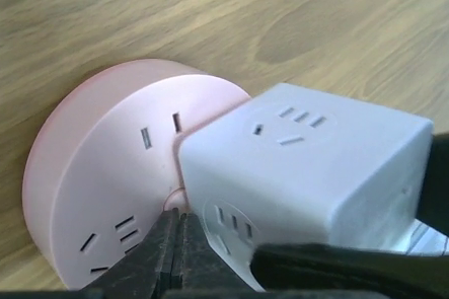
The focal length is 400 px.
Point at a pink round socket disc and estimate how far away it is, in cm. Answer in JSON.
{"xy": [102, 172], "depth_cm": 12.4}
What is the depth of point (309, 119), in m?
0.130
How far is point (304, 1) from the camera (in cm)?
22.3
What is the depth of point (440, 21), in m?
0.371
